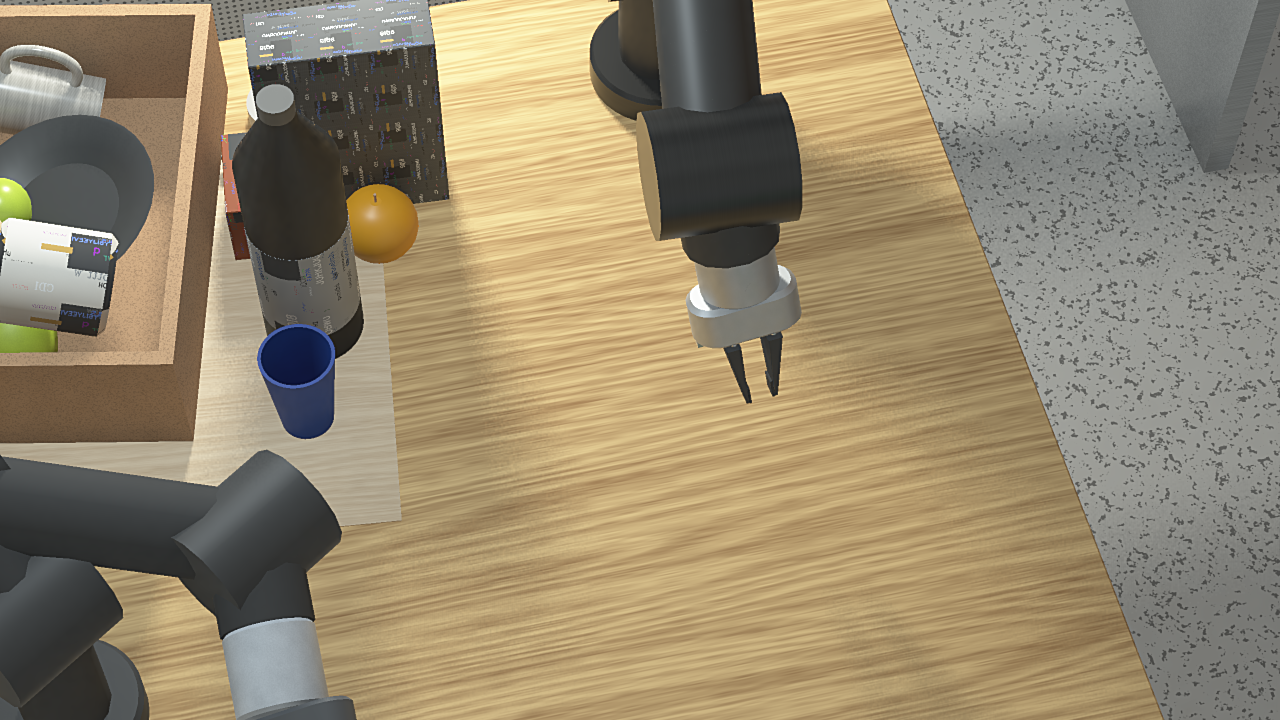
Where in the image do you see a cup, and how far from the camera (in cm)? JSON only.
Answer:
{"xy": [300, 378], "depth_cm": 213.0}

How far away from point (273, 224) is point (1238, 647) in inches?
51.89

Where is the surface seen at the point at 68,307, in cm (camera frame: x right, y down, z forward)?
(-47.6, -4.4, 203.8)

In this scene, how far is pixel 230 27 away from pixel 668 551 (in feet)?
3.25

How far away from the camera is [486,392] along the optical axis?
7.083ft

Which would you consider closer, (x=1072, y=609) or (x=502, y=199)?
(x=1072, y=609)

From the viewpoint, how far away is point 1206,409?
9.687ft

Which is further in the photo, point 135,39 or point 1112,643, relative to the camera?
point 135,39

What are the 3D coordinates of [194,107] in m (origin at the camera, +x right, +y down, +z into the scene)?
(-0.397, -0.225, 2.182)

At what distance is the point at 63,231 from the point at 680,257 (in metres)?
0.56

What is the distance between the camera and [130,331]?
218.7cm

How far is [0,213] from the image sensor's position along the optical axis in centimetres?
213.5

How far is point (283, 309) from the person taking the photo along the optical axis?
2.11 meters

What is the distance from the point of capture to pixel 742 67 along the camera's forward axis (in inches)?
74.94

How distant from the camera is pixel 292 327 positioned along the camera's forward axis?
207.9 cm

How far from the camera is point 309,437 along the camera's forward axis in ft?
6.97

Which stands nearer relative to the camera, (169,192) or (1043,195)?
(169,192)

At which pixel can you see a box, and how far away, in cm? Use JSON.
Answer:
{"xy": [361, 86], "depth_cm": 212.6}

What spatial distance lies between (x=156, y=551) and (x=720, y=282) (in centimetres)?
49.0
